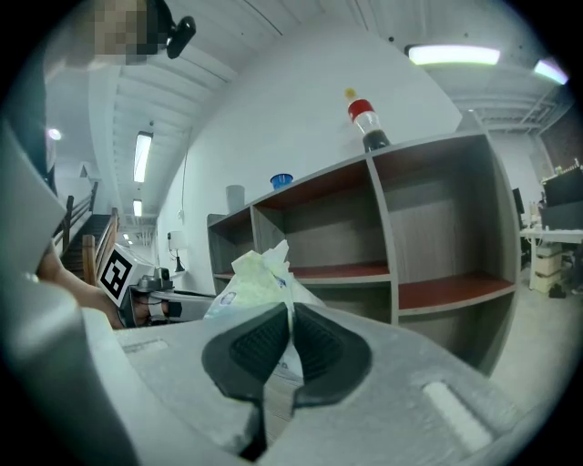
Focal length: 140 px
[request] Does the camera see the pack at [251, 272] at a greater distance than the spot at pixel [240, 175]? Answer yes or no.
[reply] No
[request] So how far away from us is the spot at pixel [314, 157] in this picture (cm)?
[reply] 41.3 cm
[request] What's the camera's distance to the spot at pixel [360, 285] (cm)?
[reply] 33.0 cm
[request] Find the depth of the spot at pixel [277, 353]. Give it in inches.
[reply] 3.4 in
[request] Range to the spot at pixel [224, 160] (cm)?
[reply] 74.2 cm
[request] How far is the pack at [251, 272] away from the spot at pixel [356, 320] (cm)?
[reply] 8.9 cm
